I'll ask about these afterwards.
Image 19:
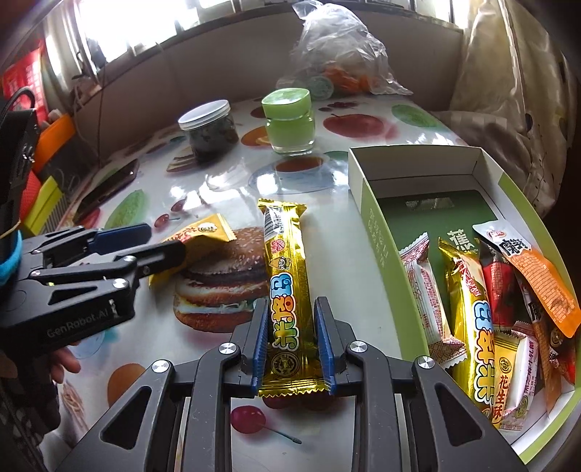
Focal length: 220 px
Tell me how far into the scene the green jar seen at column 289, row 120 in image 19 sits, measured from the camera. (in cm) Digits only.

19.7

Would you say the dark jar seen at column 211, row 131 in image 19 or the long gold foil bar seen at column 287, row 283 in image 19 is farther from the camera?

dark jar

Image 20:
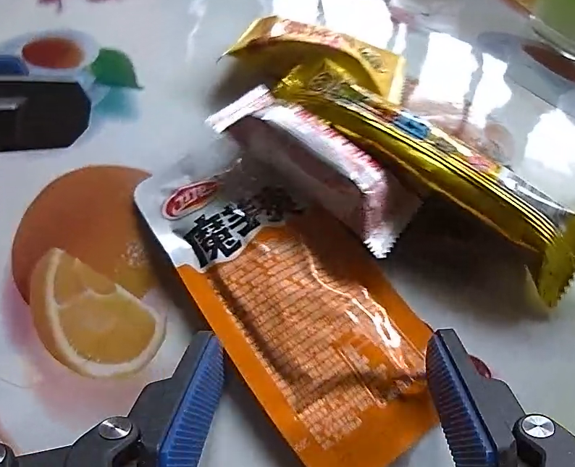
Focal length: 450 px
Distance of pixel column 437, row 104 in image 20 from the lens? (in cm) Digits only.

18.4

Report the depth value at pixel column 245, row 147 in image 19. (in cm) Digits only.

25.5

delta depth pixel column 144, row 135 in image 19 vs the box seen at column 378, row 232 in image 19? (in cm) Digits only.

30.7

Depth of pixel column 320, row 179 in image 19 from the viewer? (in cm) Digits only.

19.4

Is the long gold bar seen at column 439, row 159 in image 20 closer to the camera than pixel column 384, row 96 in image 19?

Yes.

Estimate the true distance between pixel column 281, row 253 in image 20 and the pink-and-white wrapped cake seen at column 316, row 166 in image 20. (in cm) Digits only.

3.0

